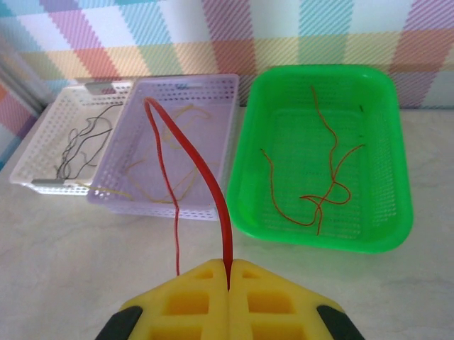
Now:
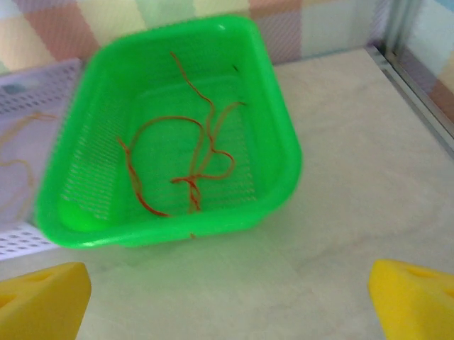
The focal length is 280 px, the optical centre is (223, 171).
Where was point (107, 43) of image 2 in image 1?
[264, 70]
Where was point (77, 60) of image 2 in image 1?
[236, 76]
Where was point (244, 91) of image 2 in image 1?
[365, 132]
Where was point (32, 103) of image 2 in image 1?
[190, 97]
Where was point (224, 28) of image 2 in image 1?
[366, 77]
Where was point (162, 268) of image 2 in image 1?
[286, 256]
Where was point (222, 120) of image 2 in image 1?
[342, 153]
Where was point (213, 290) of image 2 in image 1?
[320, 280]
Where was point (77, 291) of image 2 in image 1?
on the gripper
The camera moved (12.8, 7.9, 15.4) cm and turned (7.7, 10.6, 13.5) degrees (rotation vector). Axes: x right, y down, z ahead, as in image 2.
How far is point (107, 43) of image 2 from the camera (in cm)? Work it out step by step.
Match in image 1: (264, 70)
Lens distortion: small
Without the rotation = (264, 70) rotated by (-7.7, -10.6, -13.5) degrees = (192, 110)
Shift in x = 192 - 107 = 85 px
Pixels from centre = 192 - 223 = -31 px
Depth = (focal length * move right - pixels from centre * move ahead) / shift = (280 * 12.8 - (-31) * 15.4) / 85 = (3584 - (-477.4)) / 85 = 4061.4 / 85 = 47.8 cm
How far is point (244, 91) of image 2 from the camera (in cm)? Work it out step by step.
Match in image 1: (365, 132)
Lens distortion: small
Without the rotation = (365, 132) rotated by (-7.7, -10.6, -13.5) degrees = (296, 147)
Shift in y = 147 - 91 = 56 px
Pixels from centre = 147 - 171 = -24 px
Depth = (focal length * move down - pixels from centre * move ahead) / shift = (280 * 7.9 - (-24) * 15.4) / 56 = (2212 - (-369.6)) / 56 = 2581.6 / 56 = 46.1 cm
